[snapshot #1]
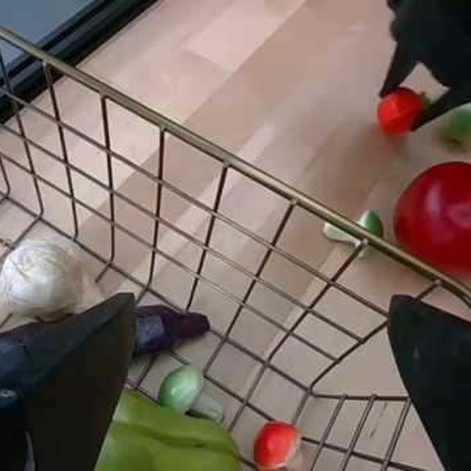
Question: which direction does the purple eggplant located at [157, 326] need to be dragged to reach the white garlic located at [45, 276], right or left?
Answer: left

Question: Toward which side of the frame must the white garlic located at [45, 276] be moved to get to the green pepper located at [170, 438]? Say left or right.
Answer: right

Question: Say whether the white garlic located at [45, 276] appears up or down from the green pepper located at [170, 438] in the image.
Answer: up

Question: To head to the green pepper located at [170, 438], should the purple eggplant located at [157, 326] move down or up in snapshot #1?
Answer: down

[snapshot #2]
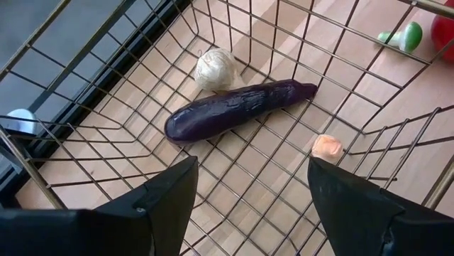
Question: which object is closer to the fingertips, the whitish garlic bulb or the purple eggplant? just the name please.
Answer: the purple eggplant

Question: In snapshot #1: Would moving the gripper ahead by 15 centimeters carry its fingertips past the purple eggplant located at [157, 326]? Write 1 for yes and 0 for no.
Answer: 1

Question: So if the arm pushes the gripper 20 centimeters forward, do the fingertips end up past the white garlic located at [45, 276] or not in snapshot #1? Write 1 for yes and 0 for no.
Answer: 1

